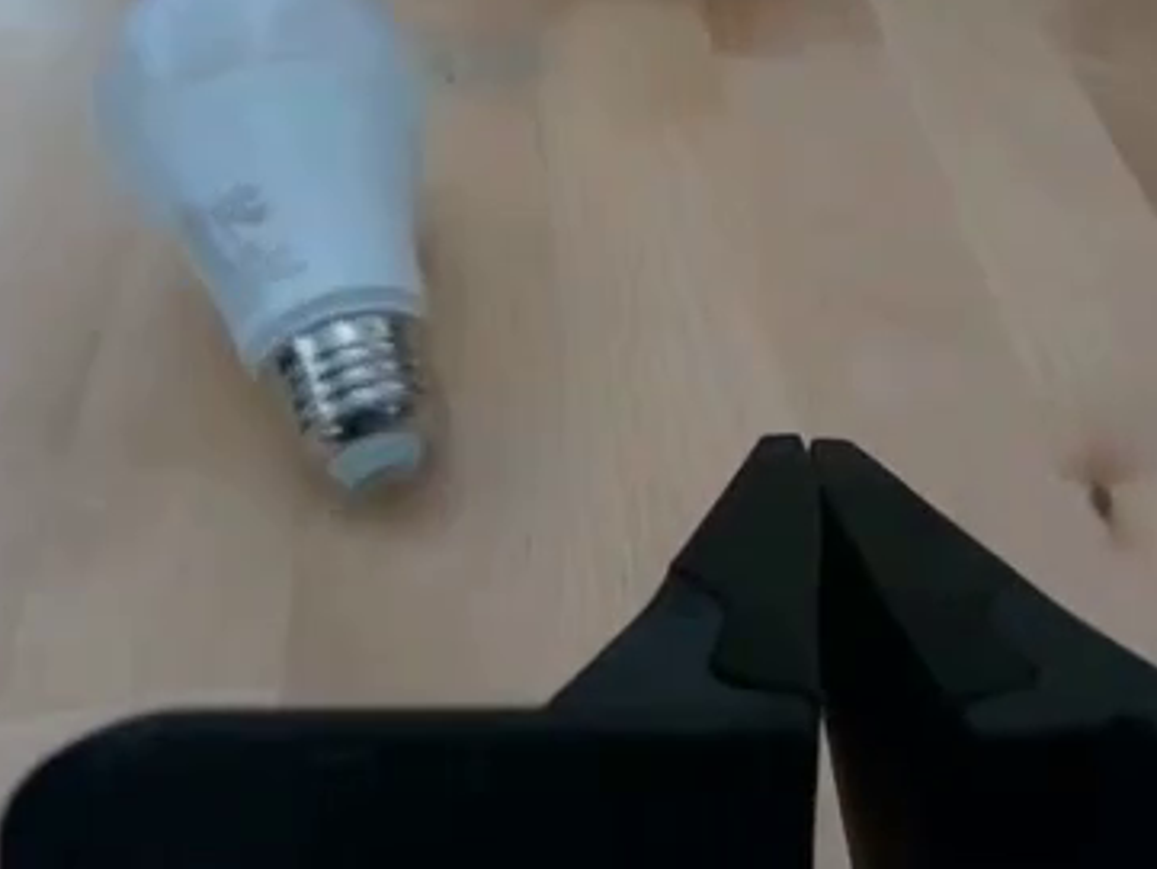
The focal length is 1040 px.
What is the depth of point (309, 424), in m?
0.161
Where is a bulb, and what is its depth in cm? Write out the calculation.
Pixel: (258, 97)
Opposite edges: (204, 284), (419, 139)
Span in pixels = sqrt((419 - 204)^2 + (284 - 139)^2) = 259 px
Actual span ≈ 4.5 cm
Depth = focal length * actual span / span in pixels = 1040 * 4.5 / 259 = 18.1 cm
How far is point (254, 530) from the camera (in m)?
0.168
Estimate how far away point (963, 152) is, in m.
0.228
